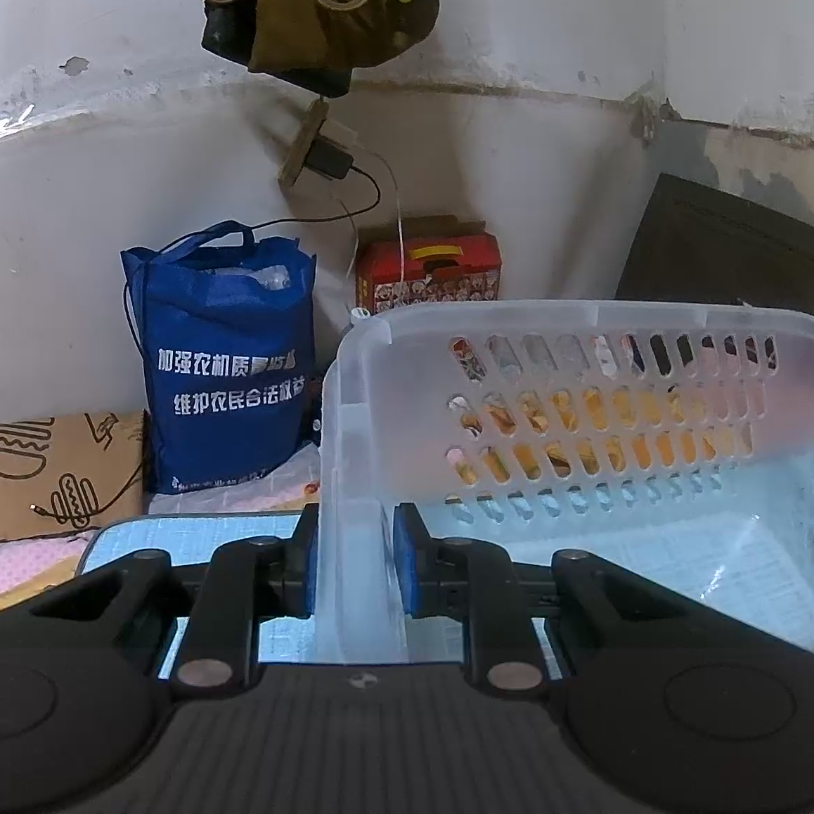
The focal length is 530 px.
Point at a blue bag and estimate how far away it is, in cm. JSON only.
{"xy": [227, 349], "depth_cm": 65.7}
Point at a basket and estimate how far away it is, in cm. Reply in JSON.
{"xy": [731, 453], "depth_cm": 24.5}
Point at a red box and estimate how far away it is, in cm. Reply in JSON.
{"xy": [442, 266], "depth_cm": 85.8}
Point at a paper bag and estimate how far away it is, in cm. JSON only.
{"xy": [51, 476], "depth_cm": 68.3}
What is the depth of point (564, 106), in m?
0.840
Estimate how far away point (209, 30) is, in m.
0.427
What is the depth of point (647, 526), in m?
0.248
